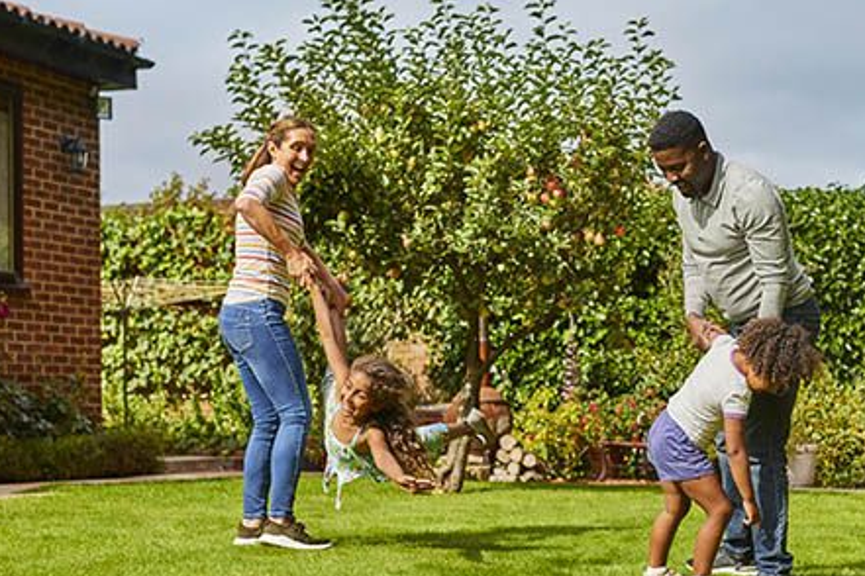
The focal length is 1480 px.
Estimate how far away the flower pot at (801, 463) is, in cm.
1263.3
